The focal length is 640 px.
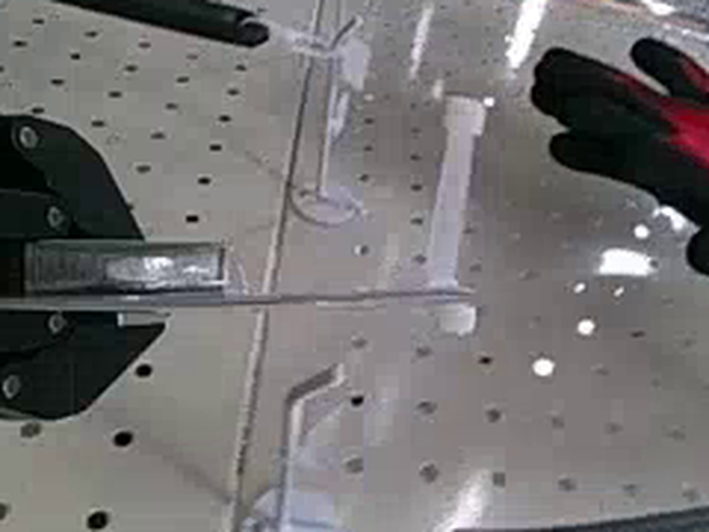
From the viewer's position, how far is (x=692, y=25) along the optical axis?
404mm

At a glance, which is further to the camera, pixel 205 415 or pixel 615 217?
pixel 615 217

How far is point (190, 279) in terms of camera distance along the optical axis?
12.6cm

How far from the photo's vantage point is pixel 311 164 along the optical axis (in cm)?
36.0

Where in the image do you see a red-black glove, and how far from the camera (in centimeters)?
(683, 149), 27.2 centimeters

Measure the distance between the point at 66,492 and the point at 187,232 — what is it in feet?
0.420

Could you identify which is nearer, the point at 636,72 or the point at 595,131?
the point at 595,131

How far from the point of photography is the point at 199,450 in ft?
0.756

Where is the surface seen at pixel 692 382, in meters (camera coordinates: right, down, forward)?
(0.169, 0.059, 0.301)

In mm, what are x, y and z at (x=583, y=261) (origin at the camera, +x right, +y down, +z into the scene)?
(130, -3, 351)

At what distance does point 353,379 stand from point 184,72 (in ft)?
0.753

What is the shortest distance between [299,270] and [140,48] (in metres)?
0.195

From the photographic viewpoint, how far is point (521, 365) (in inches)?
11.30

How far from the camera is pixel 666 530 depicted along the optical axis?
0.445ft

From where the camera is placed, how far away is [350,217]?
332 millimetres

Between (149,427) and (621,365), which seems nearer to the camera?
(149,427)

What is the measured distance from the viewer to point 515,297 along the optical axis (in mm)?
318
